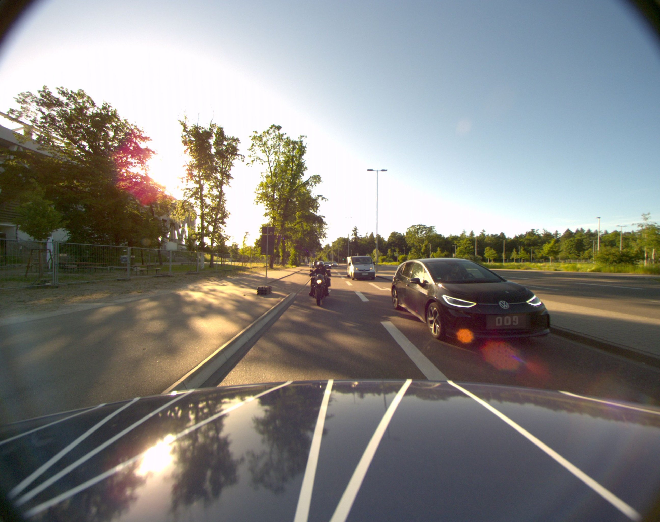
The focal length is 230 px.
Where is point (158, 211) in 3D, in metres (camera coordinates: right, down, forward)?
(-24.62, -7.47, 33.04)

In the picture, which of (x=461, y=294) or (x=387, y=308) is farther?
(x=387, y=308)

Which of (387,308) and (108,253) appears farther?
(108,253)

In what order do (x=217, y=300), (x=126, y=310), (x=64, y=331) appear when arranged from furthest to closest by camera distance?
1. (x=217, y=300)
2. (x=126, y=310)
3. (x=64, y=331)

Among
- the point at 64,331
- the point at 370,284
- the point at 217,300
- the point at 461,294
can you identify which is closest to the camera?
the point at 461,294

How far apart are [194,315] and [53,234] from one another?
15.1 metres

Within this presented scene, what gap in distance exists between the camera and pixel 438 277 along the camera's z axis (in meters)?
7.07

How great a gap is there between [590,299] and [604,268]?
66.2ft

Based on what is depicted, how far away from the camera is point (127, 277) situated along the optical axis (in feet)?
53.8

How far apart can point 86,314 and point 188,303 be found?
99.4 inches

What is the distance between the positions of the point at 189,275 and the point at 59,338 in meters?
16.2

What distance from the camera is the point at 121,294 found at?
969 centimetres

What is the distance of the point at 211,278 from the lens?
17.2 m

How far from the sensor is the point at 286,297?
33.2ft

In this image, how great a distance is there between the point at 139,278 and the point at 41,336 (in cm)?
1410

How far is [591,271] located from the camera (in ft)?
73.3

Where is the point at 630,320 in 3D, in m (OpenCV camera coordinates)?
(7.46, 1.41, 5.77)

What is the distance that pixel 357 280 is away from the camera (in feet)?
62.0

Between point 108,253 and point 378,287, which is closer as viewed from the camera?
point 378,287

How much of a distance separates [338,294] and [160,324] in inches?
294

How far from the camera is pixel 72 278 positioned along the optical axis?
1508 cm

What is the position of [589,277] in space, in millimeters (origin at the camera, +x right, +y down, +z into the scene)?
(19687, 1063, 17700)

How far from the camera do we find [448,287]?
16.4ft
